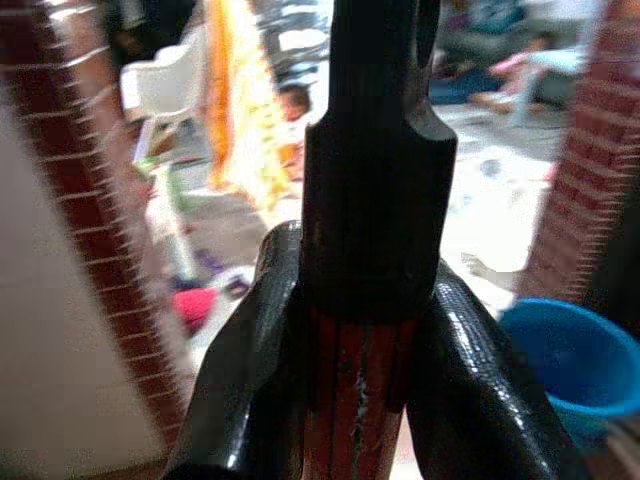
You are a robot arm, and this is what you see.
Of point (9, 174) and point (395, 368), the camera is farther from point (9, 174).
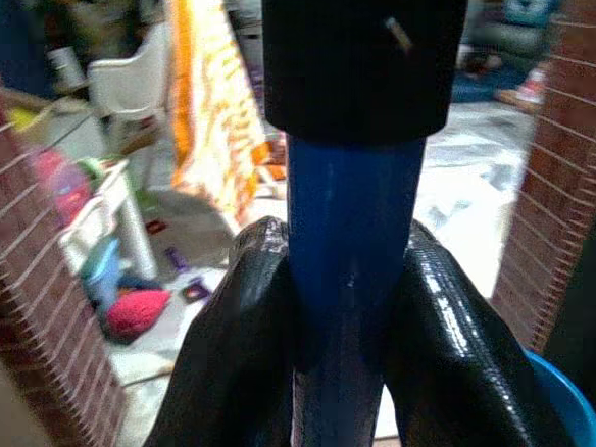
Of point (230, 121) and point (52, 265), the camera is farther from point (230, 121).
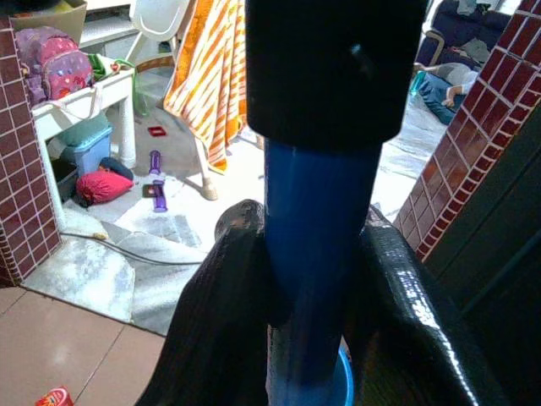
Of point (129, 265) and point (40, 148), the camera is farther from point (129, 265).
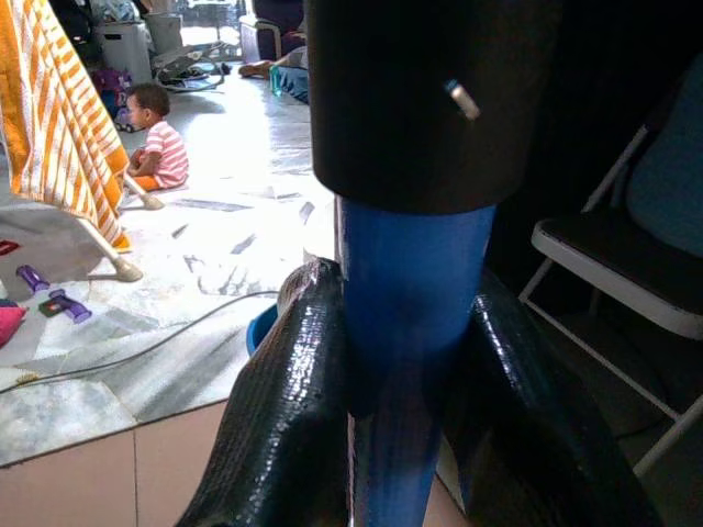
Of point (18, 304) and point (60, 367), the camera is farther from point (18, 304).
